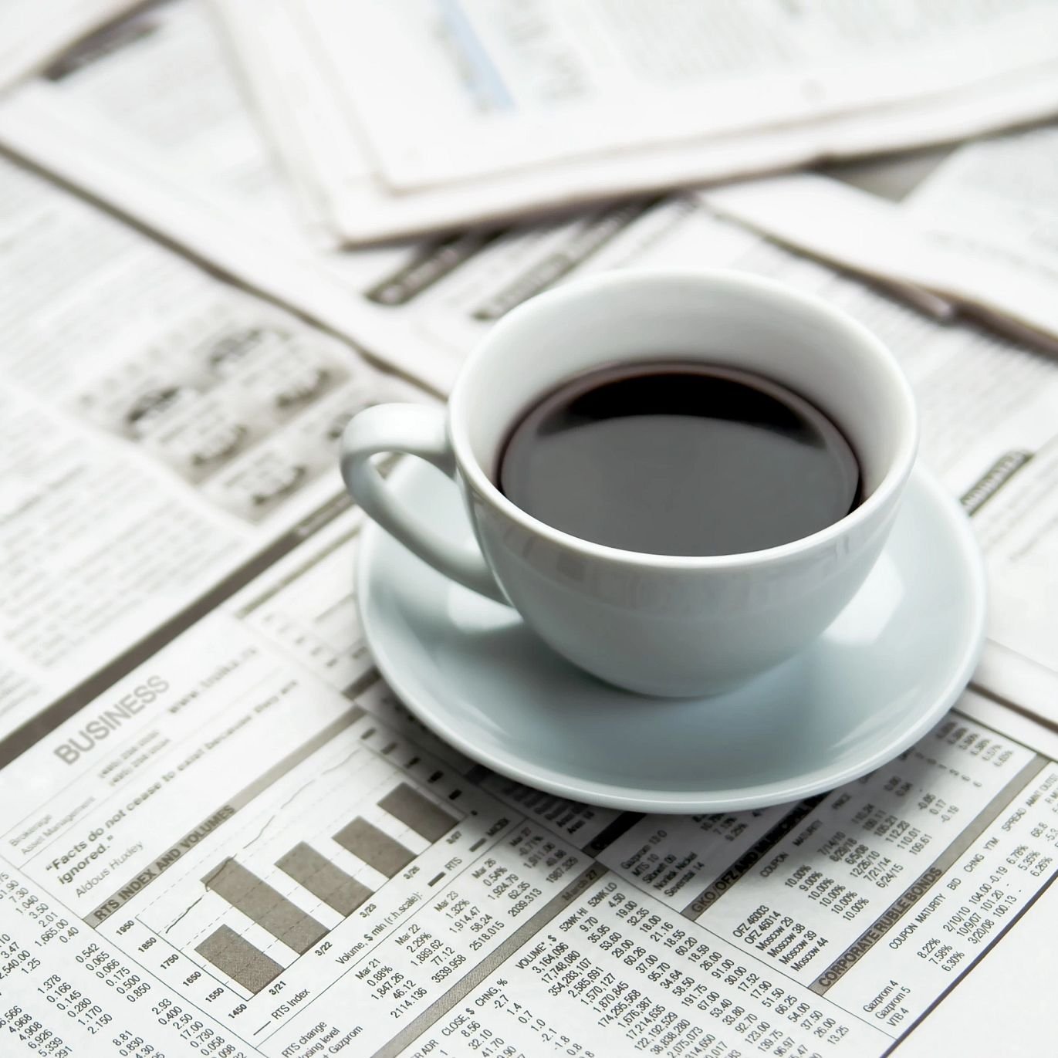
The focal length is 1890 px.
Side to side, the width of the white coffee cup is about 0.123 m.
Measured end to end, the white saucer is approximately 0.133 m.
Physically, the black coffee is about 0.082 m in length.
